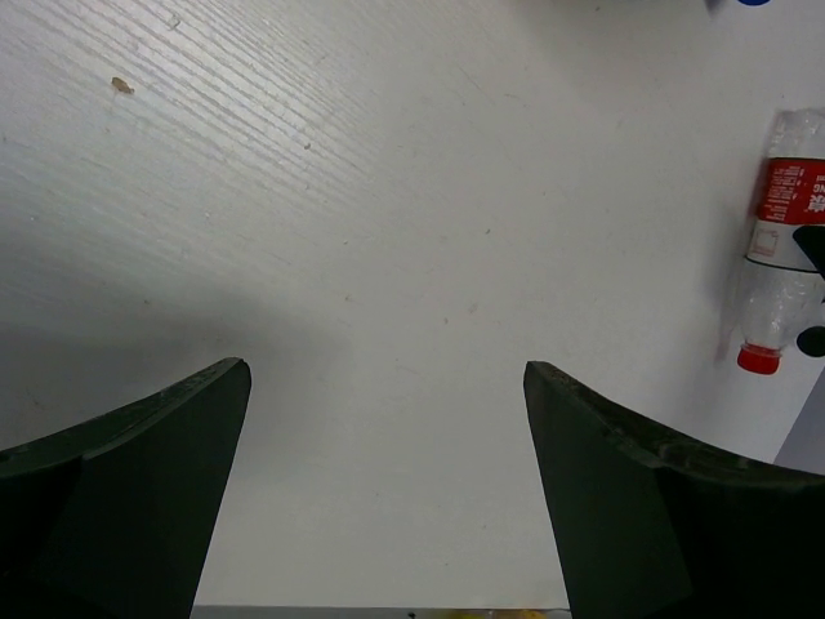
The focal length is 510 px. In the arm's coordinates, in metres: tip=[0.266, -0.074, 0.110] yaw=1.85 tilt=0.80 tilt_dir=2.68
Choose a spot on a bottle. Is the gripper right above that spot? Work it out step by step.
Bottle: pixel (780, 284)
Where the gripper would land: (268, 295)
Error right in the picture ≈ 0.429 m
Error up in the picture ≈ -0.051 m (as if seen from straight overhead; perspective puts the point's pixel above the landing spot)
Picture right, in the arm's axes = (cos(yaw), sin(yaw)) = (cos(1.85), sin(1.85)) = (-0.276, 0.961)
Picture up, in the arm's axes = (-sin(yaw), cos(yaw)) = (-0.961, -0.276)
Move = error right * picture right + error up * picture up = 0.429 * (-0.276, 0.961) + (-0.051) * (-0.961, -0.276) = (-0.069, 0.426) m
Target = tip + move = (0.266, -0.074) + (-0.069, 0.426) = (0.197, 0.352) m
Length of the move = sqrt((-0.069)^2 + 0.426^2) = 0.432 m
Lined up (within 0.02 m)? 0.432 >= 0.02, so no
